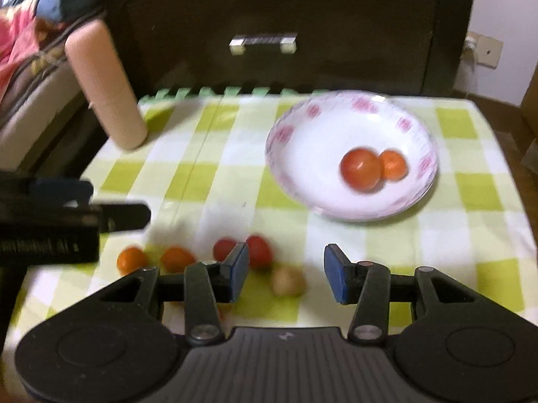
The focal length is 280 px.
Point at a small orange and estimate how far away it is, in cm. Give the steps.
Position in the image: (394, 163)
Endpoints: (390, 149), (397, 180)
Span in the image = √((397 - 390)² + (180 - 149)²) = 32 px
True span ≈ 3.2 cm
Distance = focal length · true span / span in the image = 280 · 3.2 / 32 = 28.0 cm
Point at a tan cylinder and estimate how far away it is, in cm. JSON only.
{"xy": [92, 55], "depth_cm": 23.3}
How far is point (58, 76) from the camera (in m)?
0.283
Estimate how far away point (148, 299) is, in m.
0.067
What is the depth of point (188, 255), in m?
0.233
